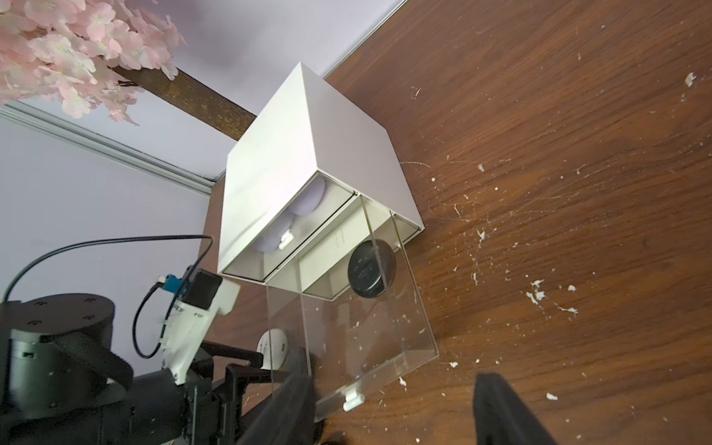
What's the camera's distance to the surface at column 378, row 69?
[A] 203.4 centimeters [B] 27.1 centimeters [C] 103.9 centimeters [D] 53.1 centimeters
[D] 53.1 centimeters
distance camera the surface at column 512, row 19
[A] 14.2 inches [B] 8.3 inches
[A] 14.2 inches
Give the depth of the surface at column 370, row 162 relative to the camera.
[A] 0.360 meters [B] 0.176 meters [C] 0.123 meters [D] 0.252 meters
[A] 0.360 meters
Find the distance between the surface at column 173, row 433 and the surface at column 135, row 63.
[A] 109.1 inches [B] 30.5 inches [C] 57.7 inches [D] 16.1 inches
[D] 16.1 inches
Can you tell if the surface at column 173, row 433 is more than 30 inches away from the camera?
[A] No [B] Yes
[A] No
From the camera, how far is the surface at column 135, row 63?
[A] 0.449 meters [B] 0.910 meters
[A] 0.449 meters
